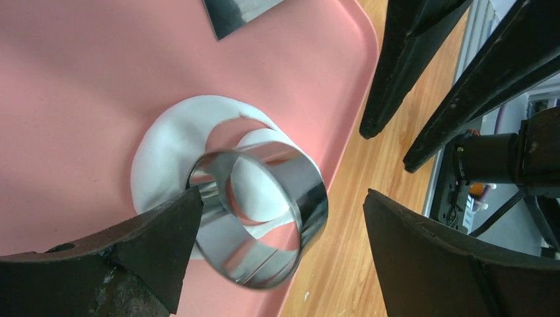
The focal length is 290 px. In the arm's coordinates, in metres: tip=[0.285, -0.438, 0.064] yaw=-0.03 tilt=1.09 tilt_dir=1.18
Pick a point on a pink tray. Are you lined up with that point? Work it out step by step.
Pink tray: pixel (105, 59)
Where the gripper would land if it went straight down: (247, 192)
Gap right in the image ≈ -0.081 m
Gap up in the image ≈ 0.068 m
Image right, in the arm's axes = (cos(yaw), sin(yaw)) = (cos(-0.03), sin(-0.03)) = (1.000, -0.030)
Image up, in the arm's axes = (-sin(yaw), cos(yaw)) = (0.030, 1.000)
Move = gap right × image right + gap up × image up = -0.081 × (1.000, -0.030) + 0.068 × (0.030, 1.000) = (-0.079, 0.070) m
Target = tip + move = (0.285, -0.438) + (-0.079, 0.070) = (0.206, -0.368) m
Length of the move = √((-0.079)² + 0.070²) = 0.106 m
Lined up (within 0.02 m)? 0.106 ≥ 0.02, so no
